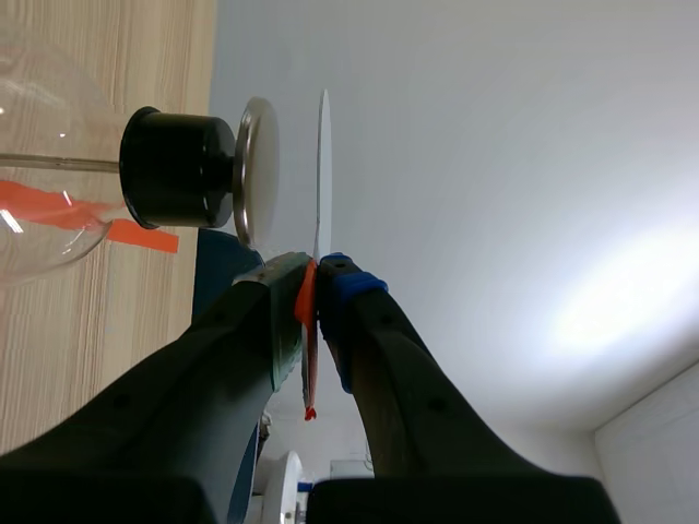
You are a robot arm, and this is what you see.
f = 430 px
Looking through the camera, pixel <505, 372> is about 203.1 cm away.
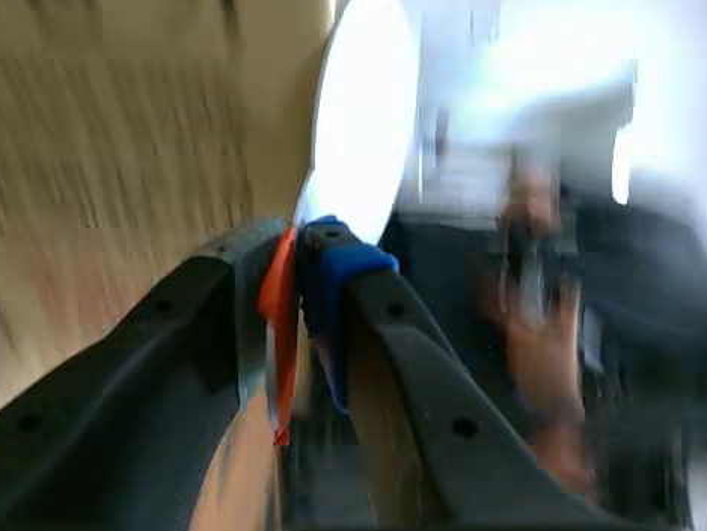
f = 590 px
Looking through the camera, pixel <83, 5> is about 10.6 cm away.
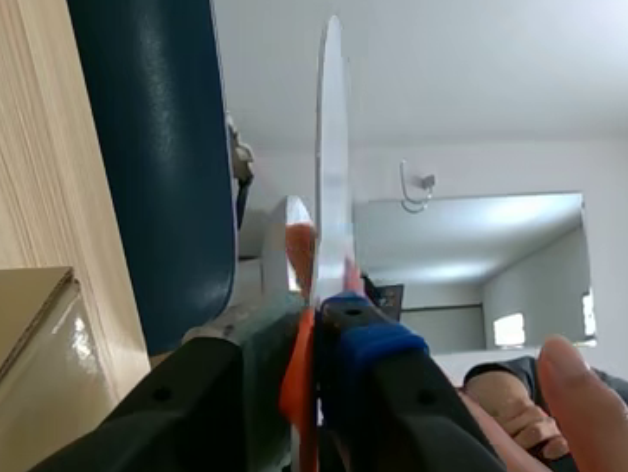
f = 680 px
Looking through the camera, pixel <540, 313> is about 289.4 cm away.
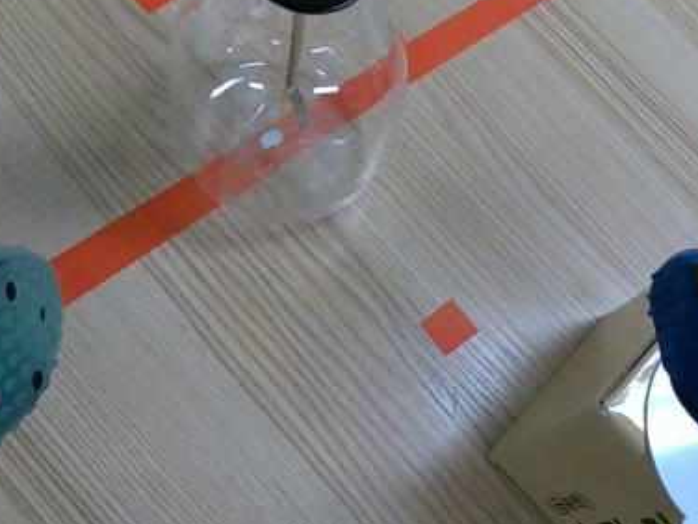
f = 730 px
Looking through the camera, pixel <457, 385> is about 30.7 cm away.
